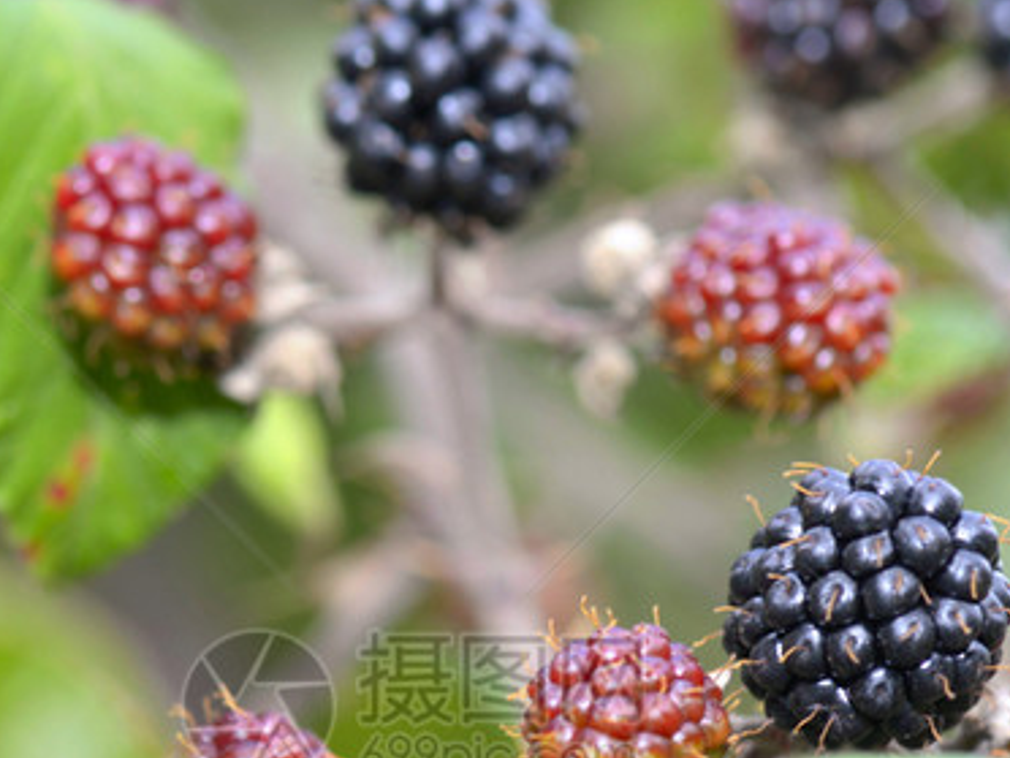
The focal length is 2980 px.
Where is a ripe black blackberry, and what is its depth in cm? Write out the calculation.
Position in the image: (870, 607)
Edges: (794, 732), (946, 482)
Apparent size = sqrt((946 - 794)^2 + (732 - 482)^2) = 293 px
Real size: about 1.6 cm
Distance from the camera = focal length * real size / apparent size = 2980 * 1.6 / 293 = 16.3 cm
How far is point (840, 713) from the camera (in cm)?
16.2
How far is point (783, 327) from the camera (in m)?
0.186
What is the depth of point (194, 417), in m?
0.193
